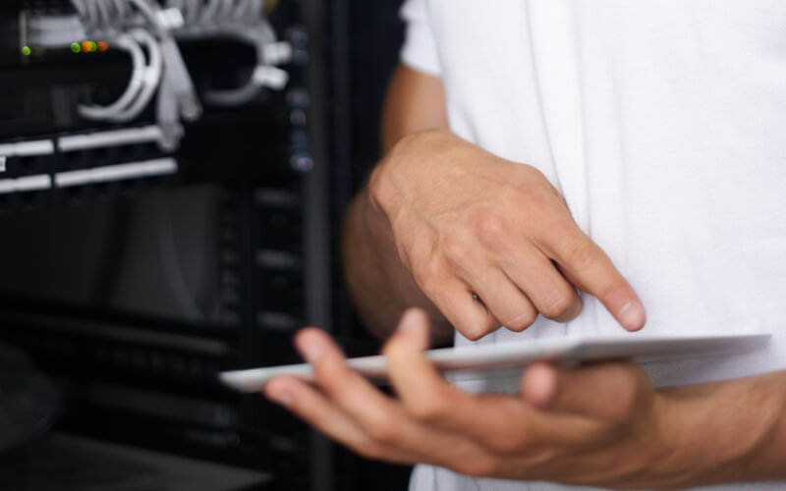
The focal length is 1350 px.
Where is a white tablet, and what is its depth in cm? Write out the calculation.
Pixel: (527, 354)
Endpoints: (220, 377), (766, 338)
Size in the image = sqrt((766 - 220)**2 + (377 - 338)**2) = 547 px
Real size ~ 24.5 cm
Distance from the camera = focal length * real size / size in the image = 1350 * 24.5 / 547 = 60.5 cm
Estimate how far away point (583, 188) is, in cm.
86.2
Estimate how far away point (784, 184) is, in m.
0.81
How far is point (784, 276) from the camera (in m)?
0.81
